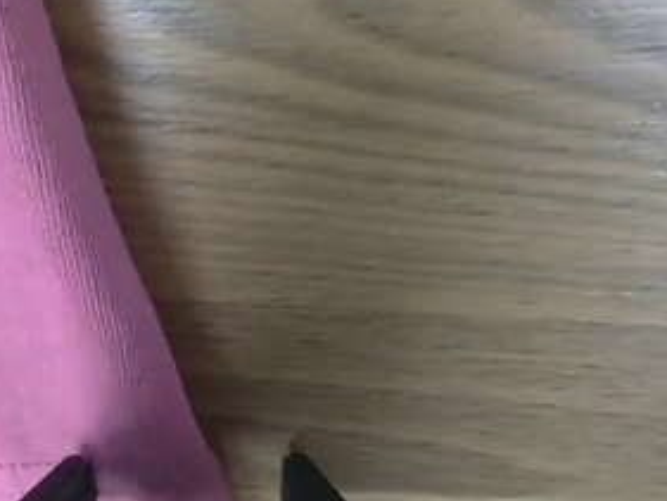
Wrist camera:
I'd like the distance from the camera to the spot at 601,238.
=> Looks like 0.117 m.
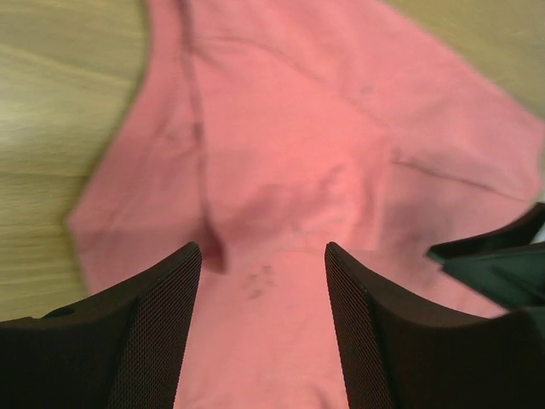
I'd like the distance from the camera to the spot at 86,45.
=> Looks like 0.173 m.
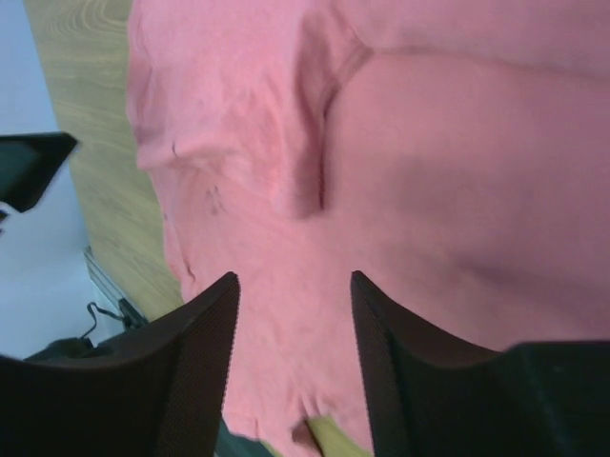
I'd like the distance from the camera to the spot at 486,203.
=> Looks like 0.142 m.
